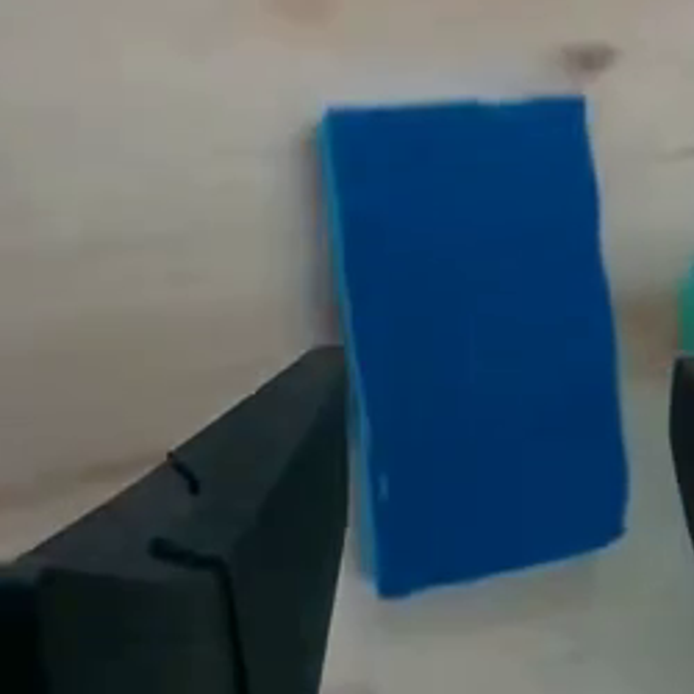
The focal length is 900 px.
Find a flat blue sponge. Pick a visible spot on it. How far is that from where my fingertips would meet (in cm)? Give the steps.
Where the fingertips would meet: at (524, 394), depth ≈ 11.0 cm
Flat blue sponge: at (476, 340), depth ≈ 20.5 cm
Ahead = object depth - fingertip depth = 20.5 - 11.0 = 9.5 cm
Right of the fingertips ≈ -0.2 cm
Down from the fingertips ≈ 0.4 cm
Straight-line distance = √(ahead² + right² + down²) = √(9.5² + (-0.2)² + 0.4²) = 9.5 cm
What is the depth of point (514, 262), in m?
0.210
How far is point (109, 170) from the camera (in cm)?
18.3
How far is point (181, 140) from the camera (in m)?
0.189
